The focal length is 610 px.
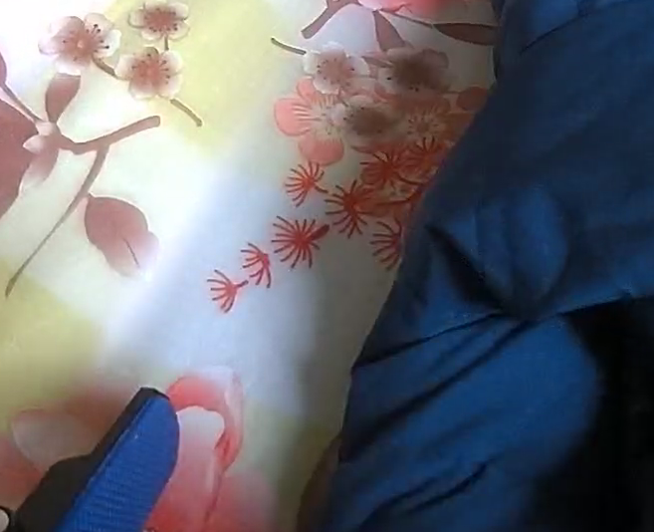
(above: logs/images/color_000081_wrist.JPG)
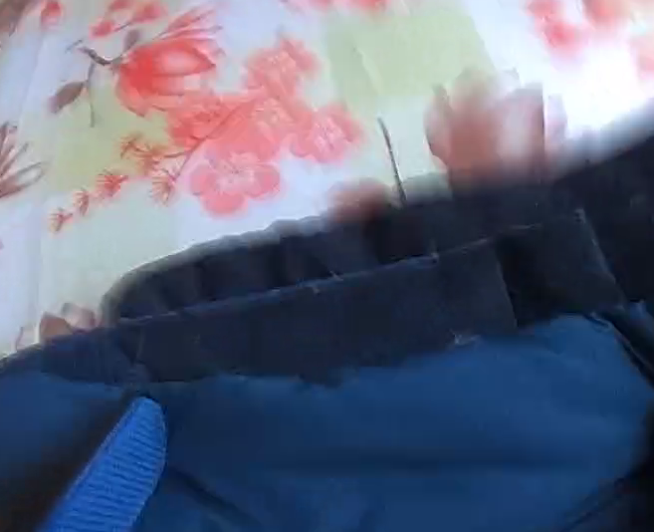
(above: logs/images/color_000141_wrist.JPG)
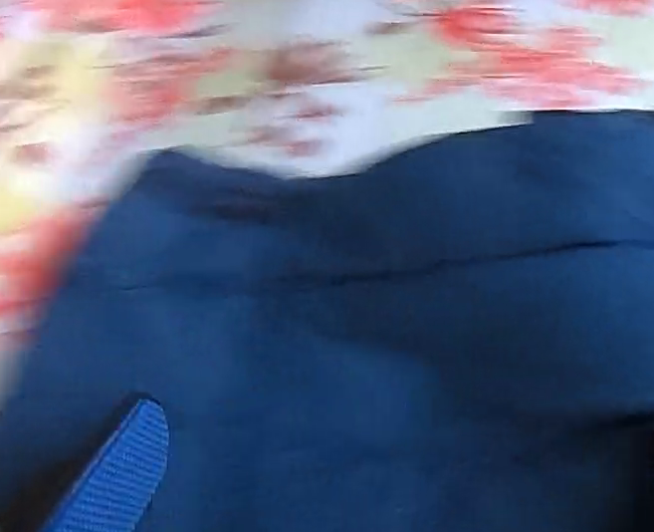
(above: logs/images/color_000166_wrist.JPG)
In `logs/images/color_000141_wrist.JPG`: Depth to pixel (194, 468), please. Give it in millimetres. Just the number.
111
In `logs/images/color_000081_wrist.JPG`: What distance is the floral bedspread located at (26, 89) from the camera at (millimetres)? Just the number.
160
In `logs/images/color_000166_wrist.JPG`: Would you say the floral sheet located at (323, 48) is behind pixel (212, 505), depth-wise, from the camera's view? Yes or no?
Yes.
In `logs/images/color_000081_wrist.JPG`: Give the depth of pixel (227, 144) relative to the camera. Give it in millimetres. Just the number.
177
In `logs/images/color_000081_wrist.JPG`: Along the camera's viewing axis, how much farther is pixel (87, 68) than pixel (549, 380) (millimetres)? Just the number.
57
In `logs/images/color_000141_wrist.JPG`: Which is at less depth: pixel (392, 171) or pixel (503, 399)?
pixel (503, 399)
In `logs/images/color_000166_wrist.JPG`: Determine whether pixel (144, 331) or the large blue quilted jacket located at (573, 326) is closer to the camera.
large blue quilted jacket located at (573, 326)
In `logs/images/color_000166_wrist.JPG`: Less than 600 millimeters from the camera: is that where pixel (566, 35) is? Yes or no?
Yes.
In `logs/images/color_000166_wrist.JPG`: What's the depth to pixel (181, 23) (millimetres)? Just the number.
374
